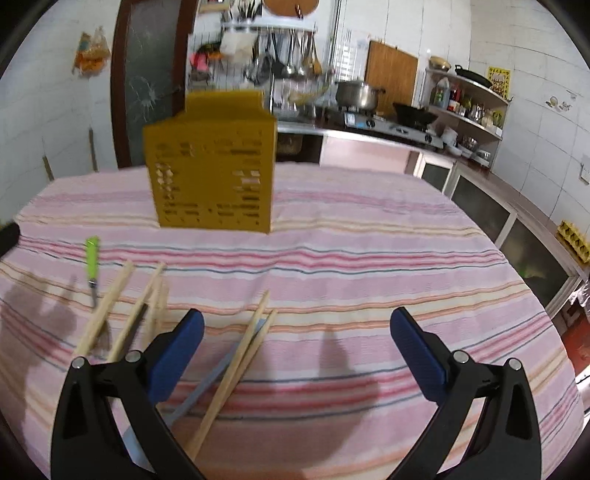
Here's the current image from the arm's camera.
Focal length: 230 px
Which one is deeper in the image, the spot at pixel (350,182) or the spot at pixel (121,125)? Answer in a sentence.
Of the spot at pixel (121,125) and the spot at pixel (350,182), the one farther from the camera is the spot at pixel (121,125).
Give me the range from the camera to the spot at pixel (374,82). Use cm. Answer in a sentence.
Relative to the camera, the spot at pixel (374,82) sits at a depth of 125.9 centimetres.
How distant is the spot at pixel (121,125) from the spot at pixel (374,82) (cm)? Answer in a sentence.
The distance of the spot at pixel (374,82) from the spot at pixel (121,125) is about 188.1 centimetres.
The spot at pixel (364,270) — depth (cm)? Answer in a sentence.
In this image, the depth of the spot at pixel (364,270) is roughly 23.4 centimetres.
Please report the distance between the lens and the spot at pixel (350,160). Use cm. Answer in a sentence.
In this image, the depth of the spot at pixel (350,160) is roughly 109.6 centimetres.
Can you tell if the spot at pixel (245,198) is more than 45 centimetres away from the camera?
No
